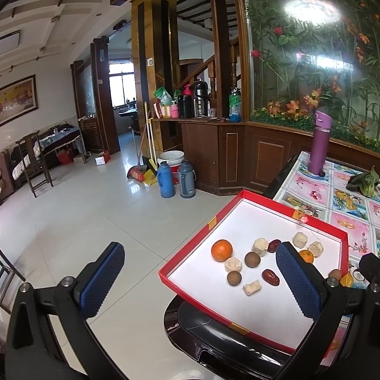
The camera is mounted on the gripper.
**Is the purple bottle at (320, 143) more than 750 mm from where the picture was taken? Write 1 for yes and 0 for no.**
0

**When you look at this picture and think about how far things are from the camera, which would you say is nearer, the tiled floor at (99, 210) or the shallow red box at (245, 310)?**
the shallow red box

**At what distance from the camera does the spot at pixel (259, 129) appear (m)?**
1.36 m

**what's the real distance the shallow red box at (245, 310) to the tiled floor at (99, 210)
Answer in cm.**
184 cm

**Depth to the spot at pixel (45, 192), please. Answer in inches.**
86 in

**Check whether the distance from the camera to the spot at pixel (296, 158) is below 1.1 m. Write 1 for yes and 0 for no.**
1

